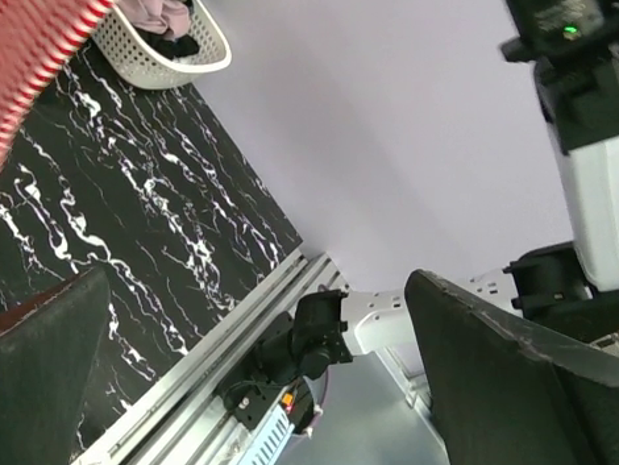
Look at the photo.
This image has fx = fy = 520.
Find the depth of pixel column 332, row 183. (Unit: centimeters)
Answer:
91.3 cm
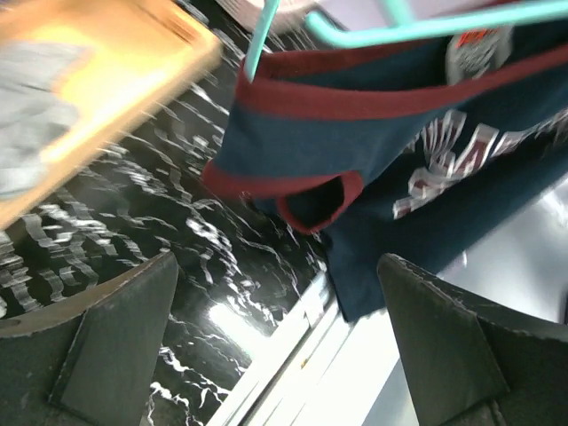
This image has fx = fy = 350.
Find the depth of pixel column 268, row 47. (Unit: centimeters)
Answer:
68.4 cm
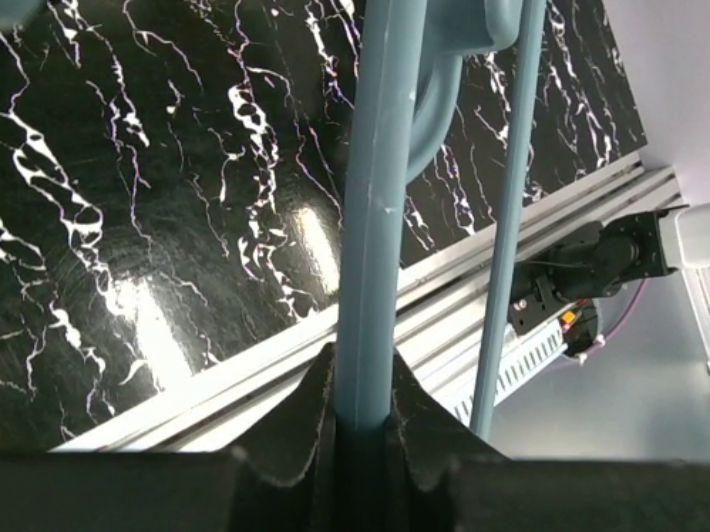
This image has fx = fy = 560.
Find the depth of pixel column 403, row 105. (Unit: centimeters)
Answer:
9.0 cm
